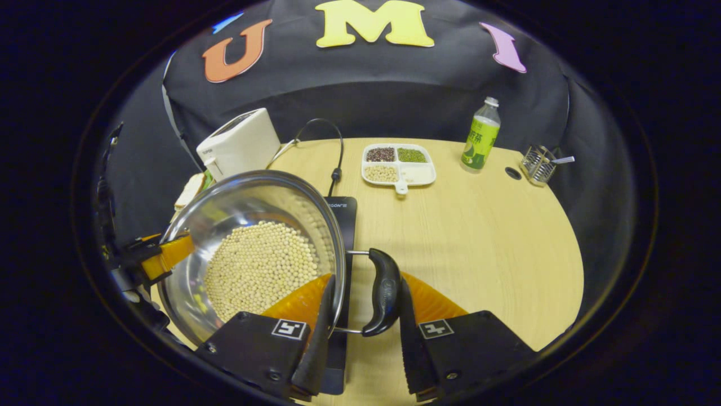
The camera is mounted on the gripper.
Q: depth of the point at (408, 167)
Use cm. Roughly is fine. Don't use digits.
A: Thirty-eight centimetres.
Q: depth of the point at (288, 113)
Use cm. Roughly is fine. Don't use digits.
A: Forty-eight centimetres.
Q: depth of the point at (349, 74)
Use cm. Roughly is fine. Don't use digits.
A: Thirty-nine centimetres.
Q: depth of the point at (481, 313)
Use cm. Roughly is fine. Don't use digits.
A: Six centimetres.
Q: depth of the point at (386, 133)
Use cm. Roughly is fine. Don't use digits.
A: Fifty-six centimetres.
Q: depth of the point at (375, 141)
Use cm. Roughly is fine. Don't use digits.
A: Forty-eight centimetres.
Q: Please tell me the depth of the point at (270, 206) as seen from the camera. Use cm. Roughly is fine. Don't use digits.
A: Twenty-two centimetres.
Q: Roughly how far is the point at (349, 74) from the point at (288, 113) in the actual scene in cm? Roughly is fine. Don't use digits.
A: Twenty-four centimetres.
